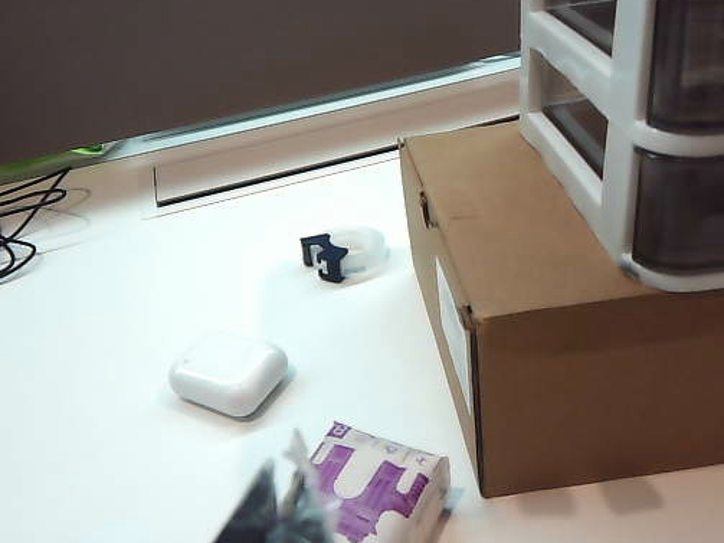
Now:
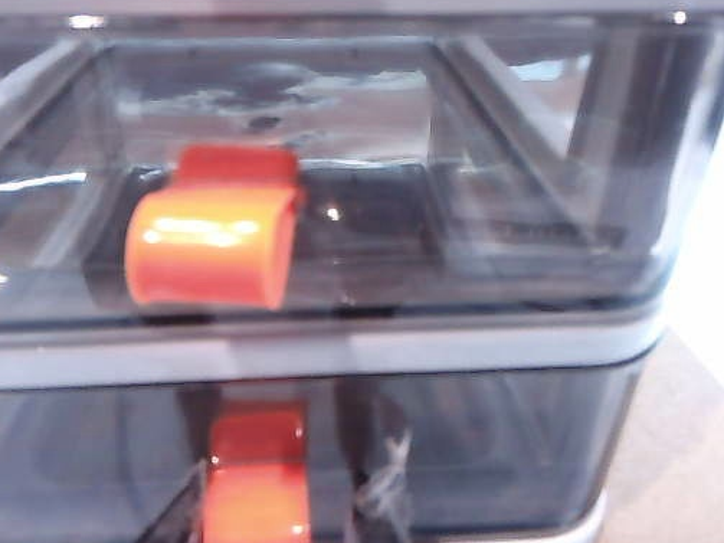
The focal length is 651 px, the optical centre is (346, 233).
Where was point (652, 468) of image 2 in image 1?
out of view
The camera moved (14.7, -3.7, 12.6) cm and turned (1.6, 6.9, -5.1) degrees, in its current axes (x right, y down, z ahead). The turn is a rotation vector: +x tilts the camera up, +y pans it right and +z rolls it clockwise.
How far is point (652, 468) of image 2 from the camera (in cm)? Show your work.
Match in image 1: out of view, so can't triangulate
Depth: about 14.3 cm
